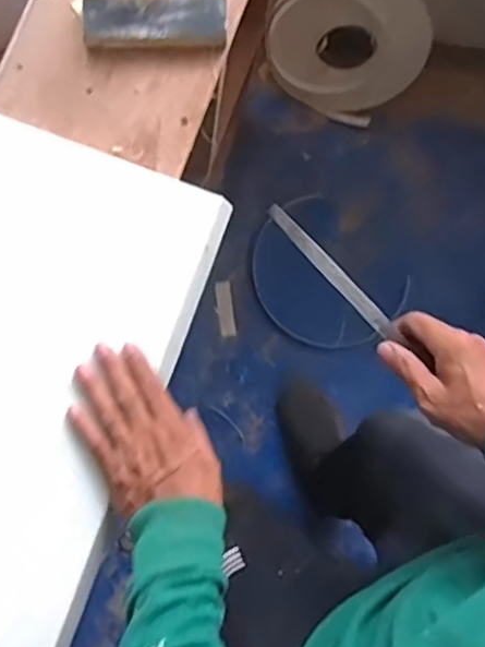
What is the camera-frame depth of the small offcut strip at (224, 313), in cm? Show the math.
Opposite edges: (220, 281), (228, 338)
Actual span across the view ≈ 12.4 cm
Span in pixels = sqrt((228 - 220)^2 + (338 - 281)^2) = 58 px
Focal length ≈ 640 px
Depth = focal length * actual span / span in pixels = 640 * 12.4 / 58 = 136.8 cm
